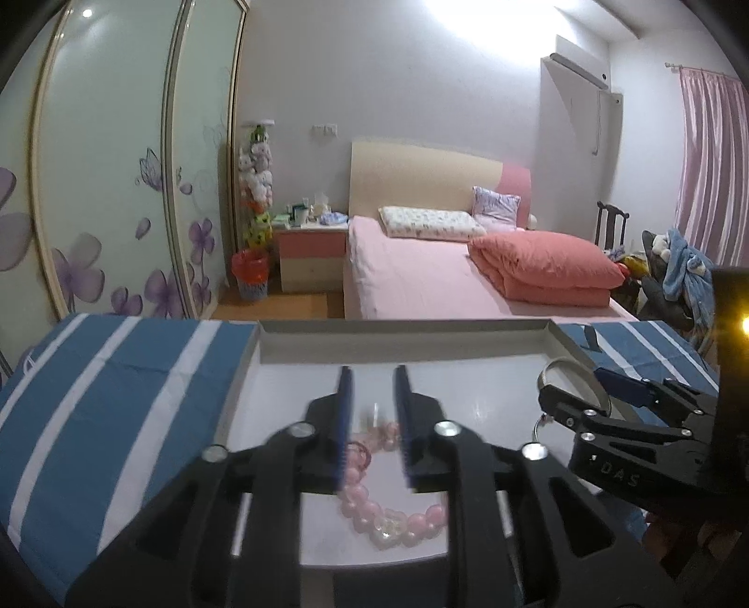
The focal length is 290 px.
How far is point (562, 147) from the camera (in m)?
1.883
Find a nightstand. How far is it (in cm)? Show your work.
Position in the image: (313, 249)
Edge pixels: (310, 222), (311, 292)
Size in pixels = √((311 − 310)² + (292 − 222)²) = 70 px
Actual size ≈ 46.3 cm
Distance from the camera = focal length × actual size / size in pixels = 290 × 46.3 / 70 = 191.8 cm
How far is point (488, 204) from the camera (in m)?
1.915
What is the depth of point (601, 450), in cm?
8.0
